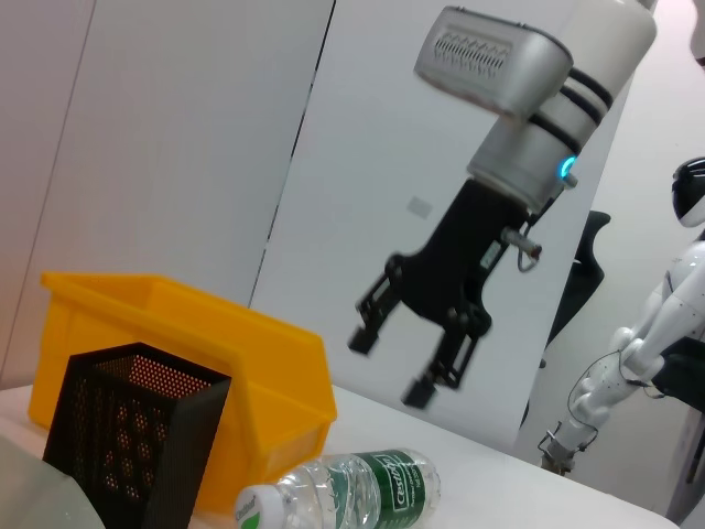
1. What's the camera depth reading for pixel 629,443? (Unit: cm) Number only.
248.0
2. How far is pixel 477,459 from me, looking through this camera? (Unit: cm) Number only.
76.3
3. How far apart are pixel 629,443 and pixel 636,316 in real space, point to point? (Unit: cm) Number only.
47.4
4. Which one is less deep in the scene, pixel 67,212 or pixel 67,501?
pixel 67,501
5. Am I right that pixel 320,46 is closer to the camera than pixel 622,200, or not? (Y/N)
Y
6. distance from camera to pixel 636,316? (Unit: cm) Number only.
241.1
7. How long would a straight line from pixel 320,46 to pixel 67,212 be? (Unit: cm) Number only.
46.2
